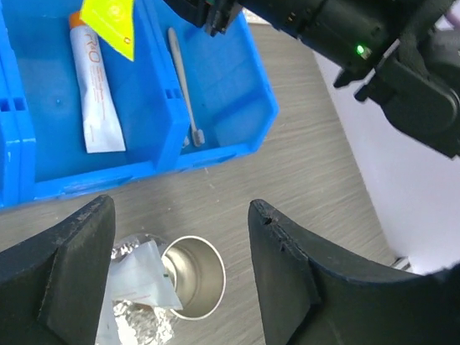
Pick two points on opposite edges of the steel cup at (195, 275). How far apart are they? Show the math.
Physical size ≈ 7.8 cm
Endpoints: (187, 236), (204, 317)
Apparent size = √((204 - 187)² + (317 - 236)²) = 83 px
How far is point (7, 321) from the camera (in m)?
0.061
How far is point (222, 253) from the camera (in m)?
0.478
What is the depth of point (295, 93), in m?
0.674
